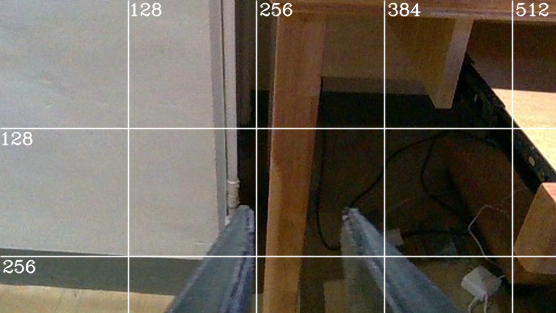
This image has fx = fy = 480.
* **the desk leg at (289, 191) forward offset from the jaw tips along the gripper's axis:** 28.1 cm
